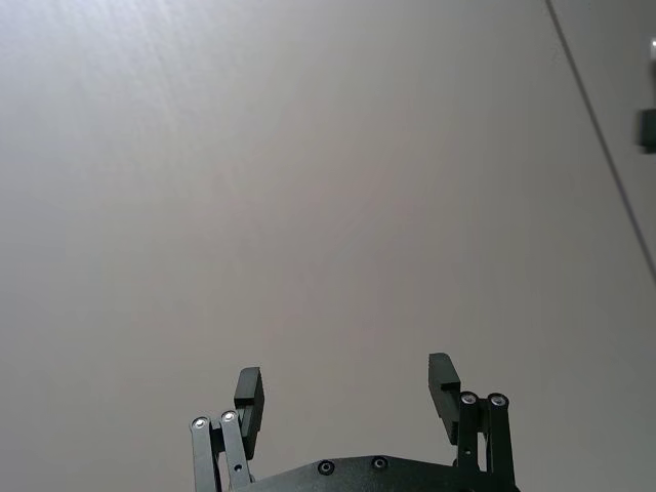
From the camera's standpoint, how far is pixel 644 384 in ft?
1.39

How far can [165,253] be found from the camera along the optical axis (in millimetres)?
339

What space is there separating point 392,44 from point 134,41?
0.24 m

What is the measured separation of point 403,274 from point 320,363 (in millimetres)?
113

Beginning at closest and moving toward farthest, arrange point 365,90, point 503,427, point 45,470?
1. point 503,427
2. point 45,470
3. point 365,90

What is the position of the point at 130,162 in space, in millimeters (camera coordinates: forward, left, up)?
(346, 169, 74)

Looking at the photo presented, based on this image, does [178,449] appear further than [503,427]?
Yes

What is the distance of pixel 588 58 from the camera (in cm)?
43.4

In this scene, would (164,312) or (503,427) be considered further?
(164,312)

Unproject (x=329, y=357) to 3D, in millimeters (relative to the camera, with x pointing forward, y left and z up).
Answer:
(359, -2, -97)

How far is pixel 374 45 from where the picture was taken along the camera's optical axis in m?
0.40

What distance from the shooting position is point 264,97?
0.37m

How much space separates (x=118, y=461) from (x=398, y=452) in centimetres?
23.5

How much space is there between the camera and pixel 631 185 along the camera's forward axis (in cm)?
43.3

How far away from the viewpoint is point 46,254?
323 mm

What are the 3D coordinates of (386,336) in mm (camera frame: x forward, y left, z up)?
(376, -56, -83)

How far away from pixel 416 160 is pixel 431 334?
6.61 inches

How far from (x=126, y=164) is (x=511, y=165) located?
363 millimetres

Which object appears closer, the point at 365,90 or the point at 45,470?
the point at 45,470

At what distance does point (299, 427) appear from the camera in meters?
0.34

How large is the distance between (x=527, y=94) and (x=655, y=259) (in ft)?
0.76

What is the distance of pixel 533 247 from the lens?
16.04 inches

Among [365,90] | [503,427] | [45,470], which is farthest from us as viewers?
[365,90]
